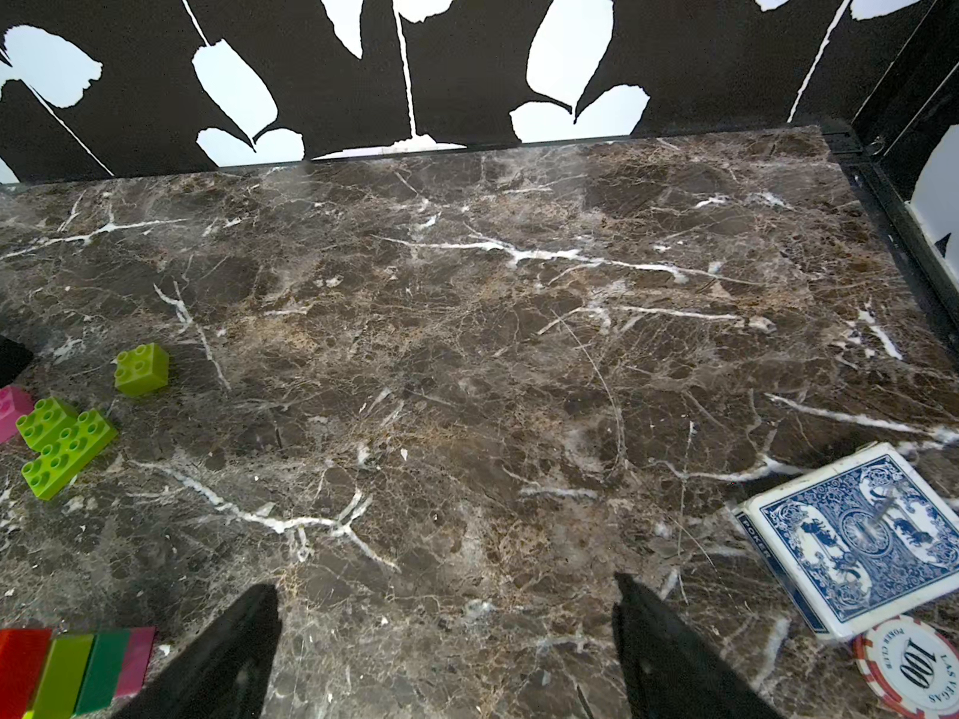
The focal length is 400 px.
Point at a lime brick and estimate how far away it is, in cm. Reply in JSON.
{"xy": [142, 365], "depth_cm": 33.5}
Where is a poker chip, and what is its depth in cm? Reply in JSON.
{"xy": [913, 667], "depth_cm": 19.5}
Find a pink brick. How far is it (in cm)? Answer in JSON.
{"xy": [6, 405], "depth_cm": 33.3}
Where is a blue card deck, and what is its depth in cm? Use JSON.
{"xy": [857, 535], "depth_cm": 21.2}
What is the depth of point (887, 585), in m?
0.201
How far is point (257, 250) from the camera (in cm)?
41.4
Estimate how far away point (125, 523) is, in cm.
29.2
